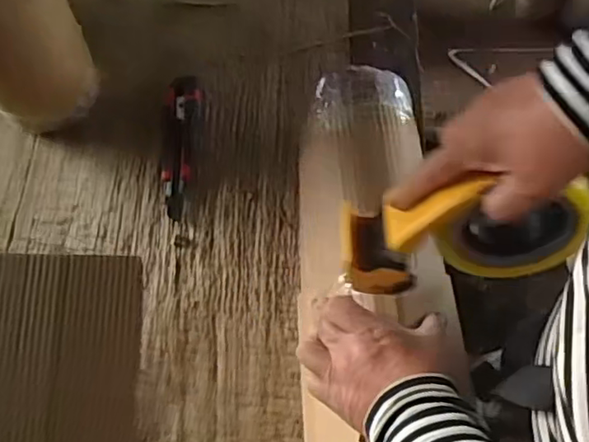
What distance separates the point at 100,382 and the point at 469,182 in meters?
0.400

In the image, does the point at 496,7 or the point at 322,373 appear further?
the point at 496,7

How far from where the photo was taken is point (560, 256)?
443 millimetres

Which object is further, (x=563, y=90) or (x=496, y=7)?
(x=496, y=7)

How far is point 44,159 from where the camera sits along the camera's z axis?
0.706 metres

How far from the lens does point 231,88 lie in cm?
73.3

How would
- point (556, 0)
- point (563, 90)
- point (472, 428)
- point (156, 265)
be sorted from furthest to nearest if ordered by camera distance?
point (556, 0) → point (156, 265) → point (472, 428) → point (563, 90)

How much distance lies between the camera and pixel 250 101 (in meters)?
0.730

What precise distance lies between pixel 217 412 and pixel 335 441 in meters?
0.141

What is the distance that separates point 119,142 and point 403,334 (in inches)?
16.94

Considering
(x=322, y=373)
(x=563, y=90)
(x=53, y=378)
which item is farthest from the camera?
(x=53, y=378)

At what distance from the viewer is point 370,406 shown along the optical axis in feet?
1.404

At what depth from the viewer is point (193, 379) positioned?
23.50 inches

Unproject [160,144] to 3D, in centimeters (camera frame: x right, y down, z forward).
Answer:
(-16.0, -9.1, 71.3)

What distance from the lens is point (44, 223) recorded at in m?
0.680

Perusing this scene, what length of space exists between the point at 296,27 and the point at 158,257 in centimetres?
34.6

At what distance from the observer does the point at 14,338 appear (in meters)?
0.568

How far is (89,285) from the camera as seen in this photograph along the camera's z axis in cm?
60.0

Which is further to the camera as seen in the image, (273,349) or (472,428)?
(273,349)

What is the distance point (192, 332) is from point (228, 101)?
0.935ft

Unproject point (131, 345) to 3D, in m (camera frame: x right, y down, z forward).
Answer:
(-0.164, 0.125, 0.600)

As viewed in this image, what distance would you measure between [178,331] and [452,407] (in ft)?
1.013

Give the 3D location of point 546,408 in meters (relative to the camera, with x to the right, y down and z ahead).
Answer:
(0.154, 0.115, 0.366)
